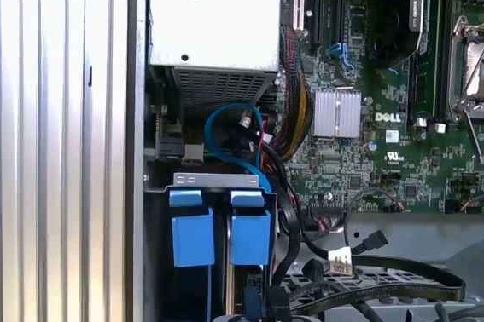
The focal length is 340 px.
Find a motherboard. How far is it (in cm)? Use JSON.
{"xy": [411, 150], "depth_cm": 32.5}
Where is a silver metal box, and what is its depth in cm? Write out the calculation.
Location: (215, 36)
Edge pixels: (150, 48), (278, 48)
Apparent size = 278 - 150 = 128 px
Physical size ≈ 6.1 cm
Distance from the camera = focal length · physical size / apparent size = 340 · 6.1 / 128 = 16.2 cm
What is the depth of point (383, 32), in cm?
27.5
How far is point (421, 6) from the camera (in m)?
0.242
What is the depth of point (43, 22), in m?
0.304
